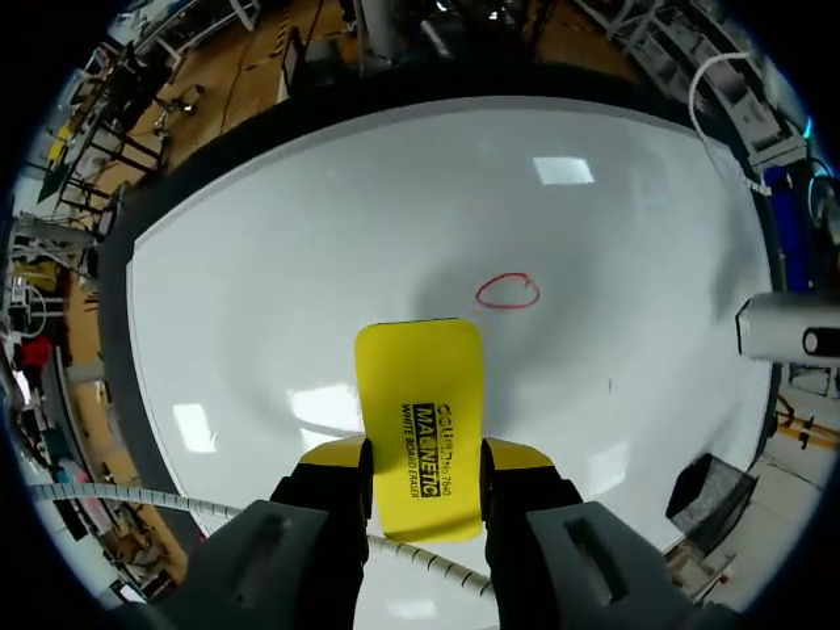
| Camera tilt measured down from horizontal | 88 degrees |
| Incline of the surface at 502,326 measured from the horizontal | 0 degrees |
